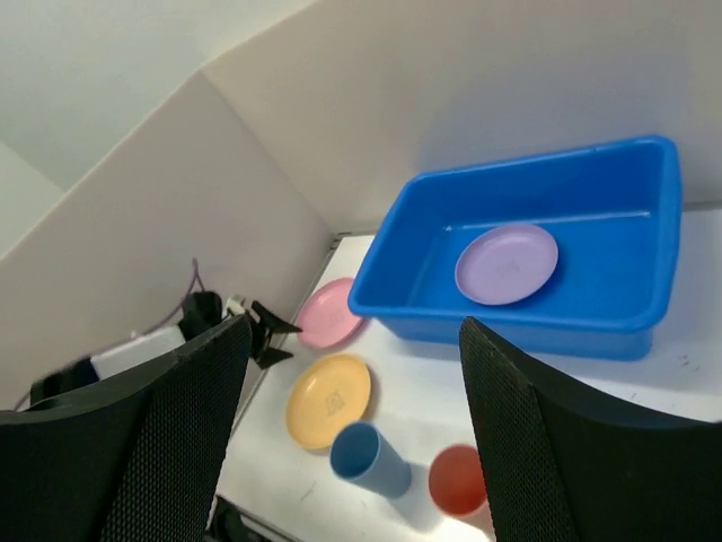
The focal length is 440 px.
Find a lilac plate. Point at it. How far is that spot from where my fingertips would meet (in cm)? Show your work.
Where the fingertips would meet: pixel (353, 324), depth ≈ 14.9 cm
Lilac plate: pixel (508, 262), depth ≈ 86.5 cm
Ahead = object depth - fingertip depth = 86.5 - 14.9 = 71.6 cm
Right of the fingertips ≈ 27.4 cm
Down from the fingertips ≈ -2.9 cm
Distance = √(ahead² + right² + down²) = √(71.6² + 27.4² + (-2.9)²) = 76.7 cm
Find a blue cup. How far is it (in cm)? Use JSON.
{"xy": [377, 473], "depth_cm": 61.2}
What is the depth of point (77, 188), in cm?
79.1
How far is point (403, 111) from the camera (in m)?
0.87
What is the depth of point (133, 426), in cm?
7.7
